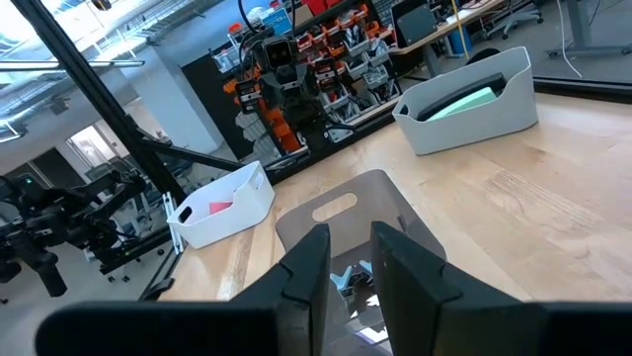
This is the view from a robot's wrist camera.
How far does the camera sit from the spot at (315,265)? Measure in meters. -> Approx. 0.07 m
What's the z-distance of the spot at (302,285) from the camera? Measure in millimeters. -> Approx. 64 mm
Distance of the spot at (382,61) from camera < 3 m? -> Yes
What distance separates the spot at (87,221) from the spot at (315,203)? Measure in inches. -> Approx. 27 in
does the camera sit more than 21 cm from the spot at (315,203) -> Yes
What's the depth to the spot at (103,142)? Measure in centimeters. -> Approx. 419 cm
